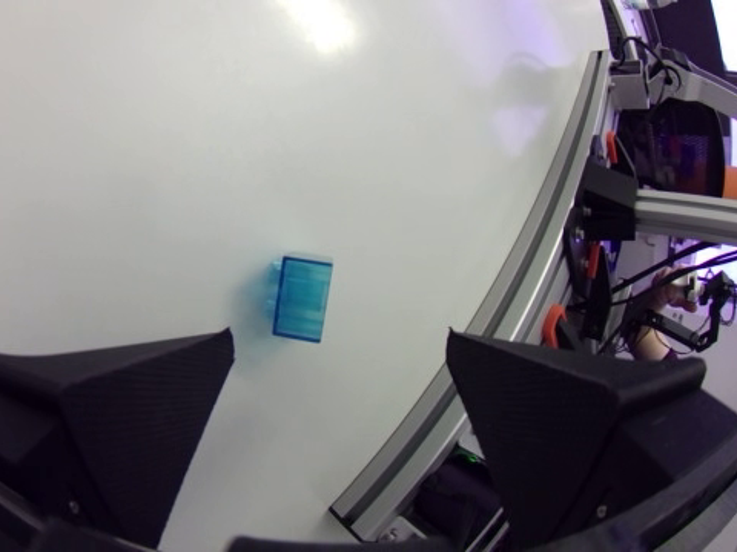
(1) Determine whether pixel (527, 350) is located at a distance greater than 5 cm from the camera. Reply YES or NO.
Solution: YES.
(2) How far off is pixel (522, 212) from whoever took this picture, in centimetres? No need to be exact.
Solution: Approximately 28 cm.
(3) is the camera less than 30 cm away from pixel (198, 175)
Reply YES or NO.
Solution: YES.
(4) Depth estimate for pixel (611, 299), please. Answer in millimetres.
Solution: Depth: 297 mm.
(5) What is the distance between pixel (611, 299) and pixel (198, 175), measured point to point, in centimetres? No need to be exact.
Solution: My estimate is 37 cm.
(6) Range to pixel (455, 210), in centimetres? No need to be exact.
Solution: Roughly 22 cm.
